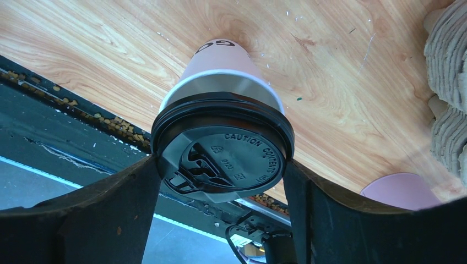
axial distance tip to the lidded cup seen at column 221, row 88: 2.3 cm
